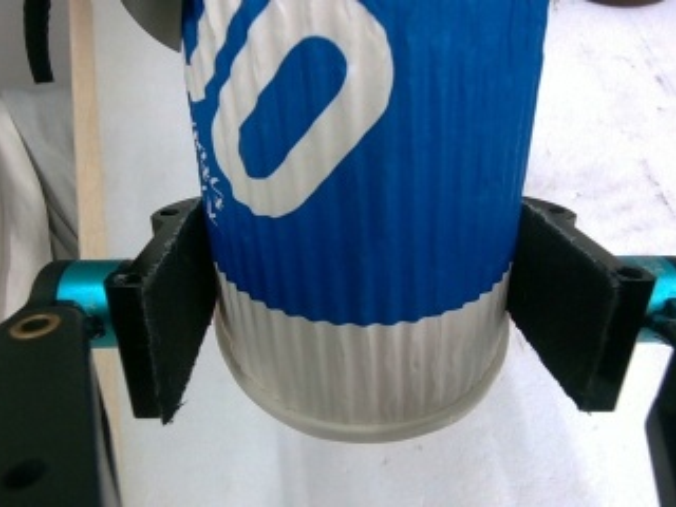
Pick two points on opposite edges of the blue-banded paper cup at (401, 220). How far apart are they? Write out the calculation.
Physical size ≈ 6.1 cm
Edges: (208, 220), (518, 220)
Size in the image = 518 - 208 = 310 px
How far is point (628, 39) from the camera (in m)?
0.255
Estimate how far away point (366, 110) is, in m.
0.069
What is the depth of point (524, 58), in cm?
7.4
